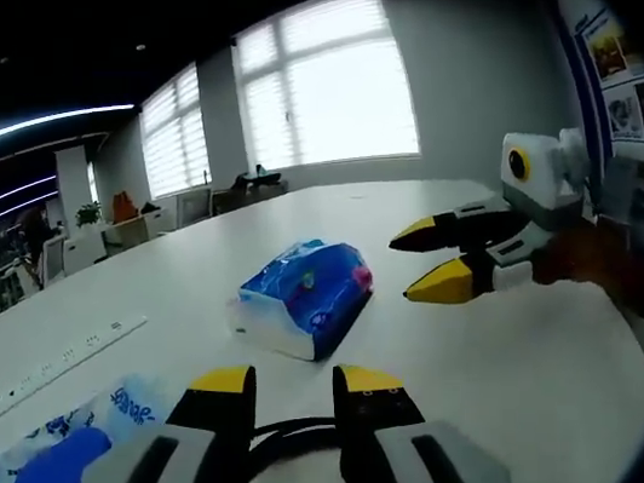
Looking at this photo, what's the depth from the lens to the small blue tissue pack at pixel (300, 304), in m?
0.207m.
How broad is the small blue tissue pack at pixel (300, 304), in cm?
9.7cm.
